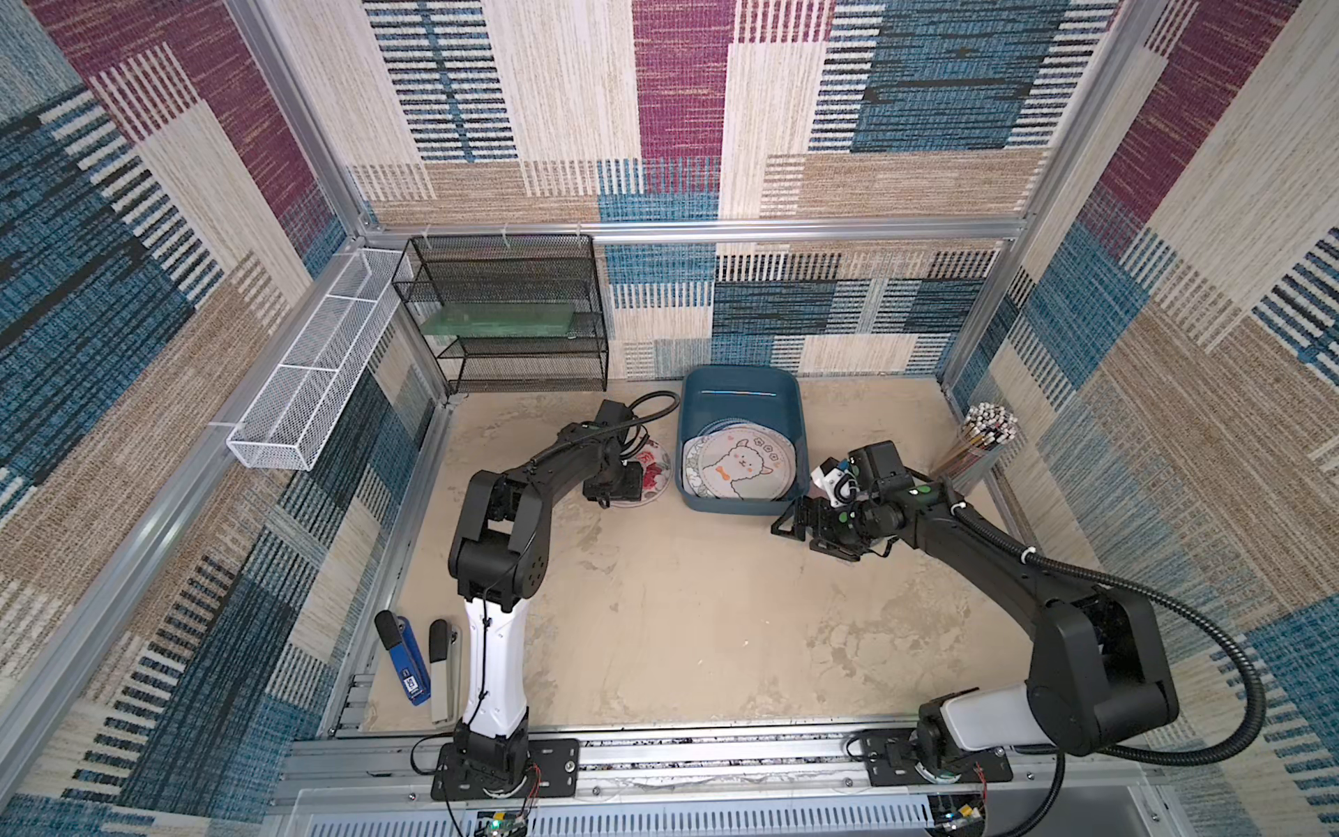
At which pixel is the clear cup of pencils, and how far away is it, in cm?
(988, 427), 89.9 cm
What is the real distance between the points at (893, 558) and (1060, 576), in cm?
27.2
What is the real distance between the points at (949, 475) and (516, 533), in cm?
81.4
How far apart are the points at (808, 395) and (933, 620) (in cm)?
53.4
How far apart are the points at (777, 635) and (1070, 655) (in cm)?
48.9
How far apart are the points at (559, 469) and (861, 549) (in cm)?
43.4
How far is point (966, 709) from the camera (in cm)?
64.9
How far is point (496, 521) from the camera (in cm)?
61.2
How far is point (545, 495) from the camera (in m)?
0.573
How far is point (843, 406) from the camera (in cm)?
119.0
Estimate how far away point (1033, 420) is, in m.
0.986
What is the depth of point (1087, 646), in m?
0.432
